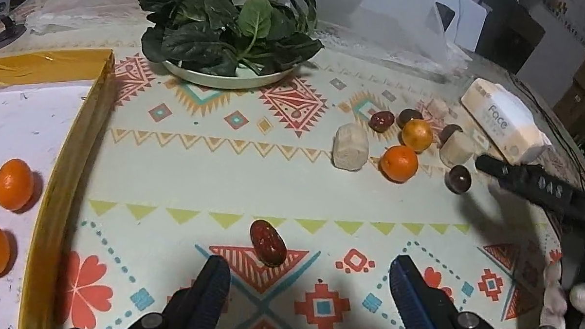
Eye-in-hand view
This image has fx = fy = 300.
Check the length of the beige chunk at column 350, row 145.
41 millimeters.
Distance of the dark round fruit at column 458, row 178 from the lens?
276 millimeters.
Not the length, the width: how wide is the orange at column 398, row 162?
33 millimeters.
